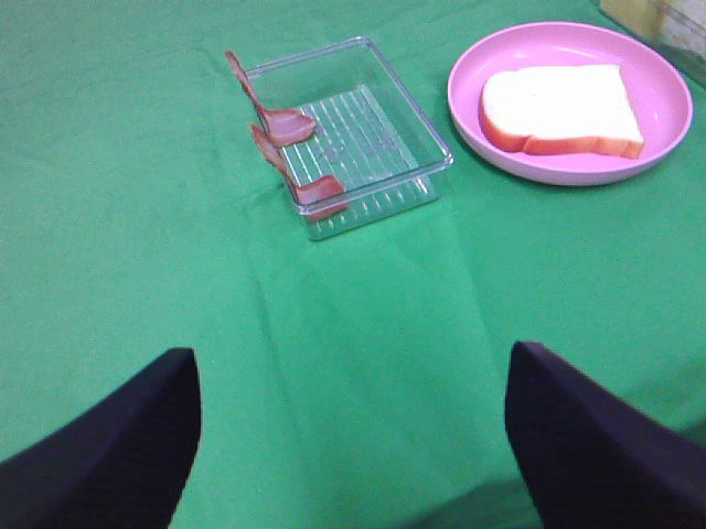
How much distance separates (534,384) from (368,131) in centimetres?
44.2

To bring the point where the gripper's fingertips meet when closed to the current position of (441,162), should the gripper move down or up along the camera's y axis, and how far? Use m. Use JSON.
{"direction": "up", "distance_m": 0.093}

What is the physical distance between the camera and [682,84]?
48.9 cm

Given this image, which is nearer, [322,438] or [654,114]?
[322,438]

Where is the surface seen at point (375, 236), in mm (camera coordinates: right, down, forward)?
(20, -3, 451)

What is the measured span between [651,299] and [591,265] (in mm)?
46

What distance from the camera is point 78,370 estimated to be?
0.395m

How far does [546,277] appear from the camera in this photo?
416 millimetres

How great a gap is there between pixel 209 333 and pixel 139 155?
0.219 meters

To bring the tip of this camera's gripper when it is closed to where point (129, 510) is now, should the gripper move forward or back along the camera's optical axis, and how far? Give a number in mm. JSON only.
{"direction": "back", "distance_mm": 35}

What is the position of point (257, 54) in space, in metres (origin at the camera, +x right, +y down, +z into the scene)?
(-0.106, -0.211, 0.619)

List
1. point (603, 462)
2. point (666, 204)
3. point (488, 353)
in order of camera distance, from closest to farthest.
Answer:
point (603, 462), point (488, 353), point (666, 204)

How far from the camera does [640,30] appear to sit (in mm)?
581

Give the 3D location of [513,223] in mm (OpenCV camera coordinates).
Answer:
(134, -14, 449)

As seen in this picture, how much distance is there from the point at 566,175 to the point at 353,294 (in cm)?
19.8

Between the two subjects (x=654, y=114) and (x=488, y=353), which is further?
(x=654, y=114)

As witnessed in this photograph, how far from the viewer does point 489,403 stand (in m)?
0.360

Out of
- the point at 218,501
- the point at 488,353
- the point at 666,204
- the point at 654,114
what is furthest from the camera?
the point at 654,114

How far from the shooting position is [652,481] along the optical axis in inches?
2.70

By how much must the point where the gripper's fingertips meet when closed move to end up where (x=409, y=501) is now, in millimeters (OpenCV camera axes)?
(35, 125, 207)

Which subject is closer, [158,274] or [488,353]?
[488,353]

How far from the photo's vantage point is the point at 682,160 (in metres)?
0.479

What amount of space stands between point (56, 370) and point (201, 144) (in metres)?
0.242

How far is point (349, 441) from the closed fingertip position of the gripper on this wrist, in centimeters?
25.0

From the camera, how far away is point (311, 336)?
0.398 meters

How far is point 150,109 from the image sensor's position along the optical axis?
571mm

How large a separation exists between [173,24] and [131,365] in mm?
451
